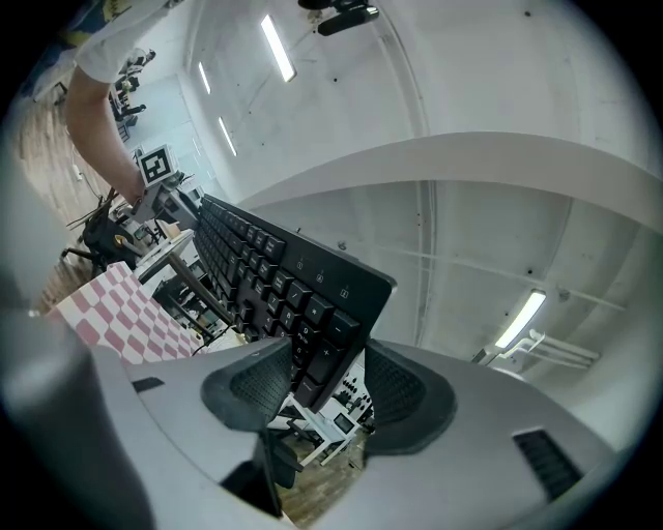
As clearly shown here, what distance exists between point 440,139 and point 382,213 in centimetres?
199.0

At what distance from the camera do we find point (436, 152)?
0.629 m

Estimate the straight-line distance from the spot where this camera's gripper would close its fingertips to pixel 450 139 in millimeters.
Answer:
1007

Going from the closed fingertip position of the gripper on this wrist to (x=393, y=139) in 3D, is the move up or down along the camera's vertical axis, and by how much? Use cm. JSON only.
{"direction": "up", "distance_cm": 165.0}

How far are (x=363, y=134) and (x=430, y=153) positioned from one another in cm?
167.7

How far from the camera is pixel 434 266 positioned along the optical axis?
2412mm

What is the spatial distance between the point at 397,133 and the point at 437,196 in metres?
0.945

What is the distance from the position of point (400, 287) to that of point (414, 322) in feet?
4.460

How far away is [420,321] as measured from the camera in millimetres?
3640

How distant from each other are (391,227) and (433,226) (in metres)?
0.732

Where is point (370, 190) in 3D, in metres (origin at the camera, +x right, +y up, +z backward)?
(0.712, 1.192, -2.381)

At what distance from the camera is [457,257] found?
1.983m

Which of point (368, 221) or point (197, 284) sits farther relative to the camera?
point (368, 221)

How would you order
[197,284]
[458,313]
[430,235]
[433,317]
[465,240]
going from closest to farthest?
[197,284] < [465,240] < [430,235] < [458,313] < [433,317]

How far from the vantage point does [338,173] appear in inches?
47.81

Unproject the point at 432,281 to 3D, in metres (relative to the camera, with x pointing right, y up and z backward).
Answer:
(1.997, -0.326, -2.633)

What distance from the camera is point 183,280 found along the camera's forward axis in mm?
873

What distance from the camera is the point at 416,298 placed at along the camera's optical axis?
322.8 cm

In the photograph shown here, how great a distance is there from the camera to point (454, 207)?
5.288 feet

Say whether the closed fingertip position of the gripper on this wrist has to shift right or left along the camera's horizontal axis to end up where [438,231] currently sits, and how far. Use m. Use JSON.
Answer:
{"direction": "right", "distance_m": 1.620}

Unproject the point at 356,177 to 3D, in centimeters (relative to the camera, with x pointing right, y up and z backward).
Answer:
(23.4, 67.0, -111.7)

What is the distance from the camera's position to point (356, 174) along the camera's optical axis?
1.098 metres

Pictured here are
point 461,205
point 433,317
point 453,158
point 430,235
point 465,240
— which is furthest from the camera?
point 433,317

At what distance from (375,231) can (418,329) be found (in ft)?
10.509

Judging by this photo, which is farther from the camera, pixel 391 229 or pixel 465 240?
pixel 391 229

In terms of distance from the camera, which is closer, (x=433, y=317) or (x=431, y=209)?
(x=431, y=209)

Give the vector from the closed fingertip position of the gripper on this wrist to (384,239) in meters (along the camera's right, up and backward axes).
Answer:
(1.105, 0.511, -2.740)
